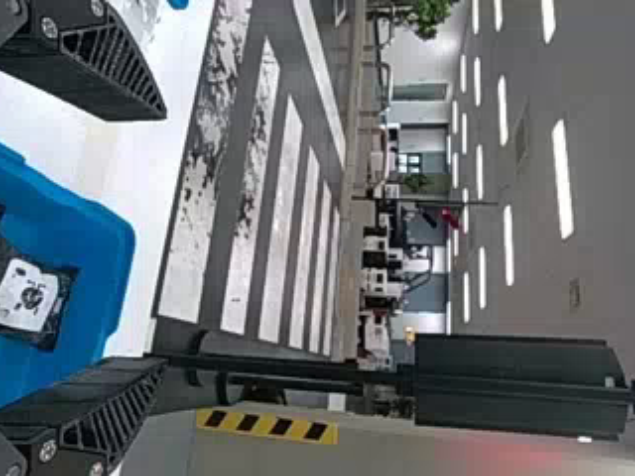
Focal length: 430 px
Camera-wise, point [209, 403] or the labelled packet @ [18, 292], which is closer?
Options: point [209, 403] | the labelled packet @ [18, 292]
the labelled packet @ [18, 292]
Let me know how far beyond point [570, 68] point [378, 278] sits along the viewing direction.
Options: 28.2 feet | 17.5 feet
17.5 feet
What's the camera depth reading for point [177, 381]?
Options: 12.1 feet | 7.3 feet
7.3 feet
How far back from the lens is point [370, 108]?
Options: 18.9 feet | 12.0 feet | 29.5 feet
29.5 feet
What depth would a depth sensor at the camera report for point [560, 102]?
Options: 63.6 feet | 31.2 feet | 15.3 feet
15.3 feet
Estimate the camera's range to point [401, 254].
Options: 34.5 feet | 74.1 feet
34.5 feet
